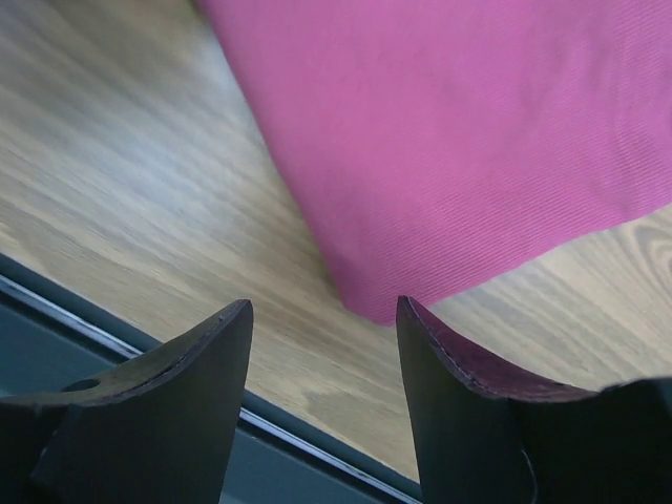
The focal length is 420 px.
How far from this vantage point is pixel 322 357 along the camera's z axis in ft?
0.705

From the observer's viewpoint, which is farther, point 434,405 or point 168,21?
point 168,21

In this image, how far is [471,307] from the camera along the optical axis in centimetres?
21.6

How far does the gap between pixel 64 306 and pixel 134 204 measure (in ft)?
0.200

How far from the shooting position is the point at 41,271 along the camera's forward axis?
188 mm

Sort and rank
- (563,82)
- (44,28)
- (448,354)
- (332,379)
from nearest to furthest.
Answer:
(448,354), (44,28), (563,82), (332,379)

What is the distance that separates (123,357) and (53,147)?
0.102 metres

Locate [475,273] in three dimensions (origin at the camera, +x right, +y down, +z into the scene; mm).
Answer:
(62, 8, 188)

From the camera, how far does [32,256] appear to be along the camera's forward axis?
18.6 centimetres

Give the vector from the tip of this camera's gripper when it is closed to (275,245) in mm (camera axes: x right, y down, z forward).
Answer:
(-24, -24, 47)

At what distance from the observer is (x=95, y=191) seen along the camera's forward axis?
0.595 ft

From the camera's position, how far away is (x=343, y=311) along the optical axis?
20.9 cm

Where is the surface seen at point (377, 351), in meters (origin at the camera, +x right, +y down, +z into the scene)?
(0.021, 0.050, 0.217)

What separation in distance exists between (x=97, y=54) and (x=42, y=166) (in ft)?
0.175

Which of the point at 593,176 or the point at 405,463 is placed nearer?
the point at 593,176

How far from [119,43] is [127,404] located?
16.1cm

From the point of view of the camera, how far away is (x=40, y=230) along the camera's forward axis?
183 millimetres

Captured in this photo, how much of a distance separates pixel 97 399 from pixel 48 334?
6.55 inches

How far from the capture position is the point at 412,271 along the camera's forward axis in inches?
7.38

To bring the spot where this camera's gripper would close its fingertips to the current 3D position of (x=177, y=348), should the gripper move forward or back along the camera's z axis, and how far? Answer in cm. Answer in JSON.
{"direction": "back", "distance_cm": 5.1}

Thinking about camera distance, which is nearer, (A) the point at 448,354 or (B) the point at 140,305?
(A) the point at 448,354

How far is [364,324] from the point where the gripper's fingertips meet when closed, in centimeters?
6.8

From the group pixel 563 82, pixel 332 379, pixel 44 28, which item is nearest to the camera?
pixel 44 28

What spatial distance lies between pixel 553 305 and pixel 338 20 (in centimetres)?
17.6

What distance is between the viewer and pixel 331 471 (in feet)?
0.774

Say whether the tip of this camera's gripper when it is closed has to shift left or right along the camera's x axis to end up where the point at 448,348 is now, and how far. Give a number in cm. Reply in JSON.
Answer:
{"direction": "right", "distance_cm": 3.1}

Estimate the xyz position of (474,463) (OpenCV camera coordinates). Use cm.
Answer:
(2.2, 3.4, 6.7)
